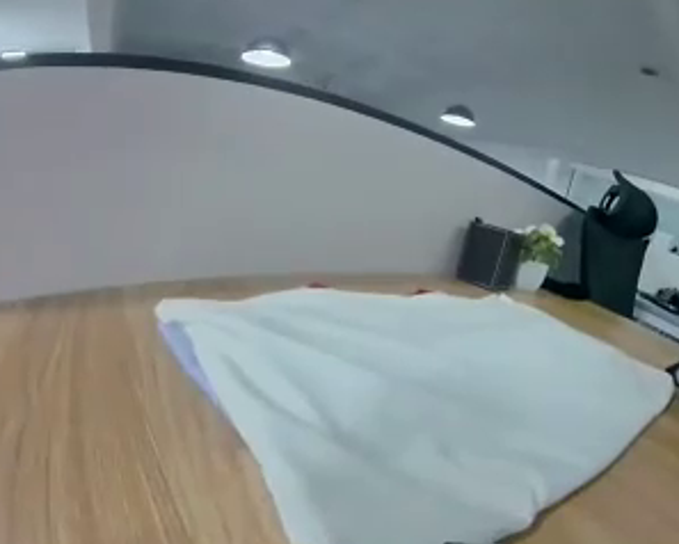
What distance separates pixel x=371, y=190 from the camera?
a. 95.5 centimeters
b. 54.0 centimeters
b
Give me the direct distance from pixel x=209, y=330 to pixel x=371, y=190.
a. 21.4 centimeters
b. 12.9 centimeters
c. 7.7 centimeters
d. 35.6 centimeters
d
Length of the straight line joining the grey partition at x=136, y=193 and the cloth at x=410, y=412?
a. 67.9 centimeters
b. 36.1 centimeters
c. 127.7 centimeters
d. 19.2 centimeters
b
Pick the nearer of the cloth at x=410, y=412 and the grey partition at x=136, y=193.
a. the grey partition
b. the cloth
b
